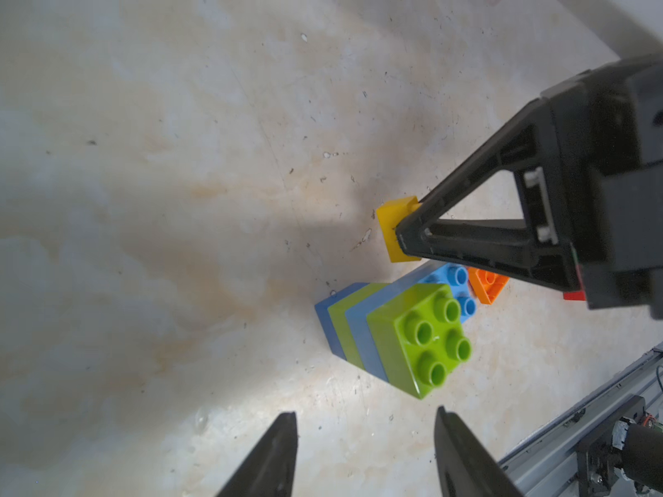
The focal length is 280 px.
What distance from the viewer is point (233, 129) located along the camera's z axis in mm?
150

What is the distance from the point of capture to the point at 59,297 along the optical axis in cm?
11.8

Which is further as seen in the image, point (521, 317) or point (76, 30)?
point (521, 317)

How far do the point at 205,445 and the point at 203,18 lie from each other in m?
0.19

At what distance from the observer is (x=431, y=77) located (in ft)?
0.70

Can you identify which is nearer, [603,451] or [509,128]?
[509,128]

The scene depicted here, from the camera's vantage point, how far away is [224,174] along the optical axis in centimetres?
14.6

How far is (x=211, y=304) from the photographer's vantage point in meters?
0.14

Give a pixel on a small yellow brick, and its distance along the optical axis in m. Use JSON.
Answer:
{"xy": [396, 235], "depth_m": 0.143}

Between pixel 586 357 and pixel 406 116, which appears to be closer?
pixel 406 116

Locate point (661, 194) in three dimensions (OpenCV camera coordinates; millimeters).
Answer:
(84, -13, 63)

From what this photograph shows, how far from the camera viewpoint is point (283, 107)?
162 millimetres

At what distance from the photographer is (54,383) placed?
0.377ft

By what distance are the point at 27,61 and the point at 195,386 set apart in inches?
5.33

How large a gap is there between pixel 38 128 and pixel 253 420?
14.5cm

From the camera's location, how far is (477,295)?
213 mm

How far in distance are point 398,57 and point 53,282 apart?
223 millimetres

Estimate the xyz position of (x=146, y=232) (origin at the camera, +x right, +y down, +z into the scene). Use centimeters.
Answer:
(-8.0, -0.6, 13.1)
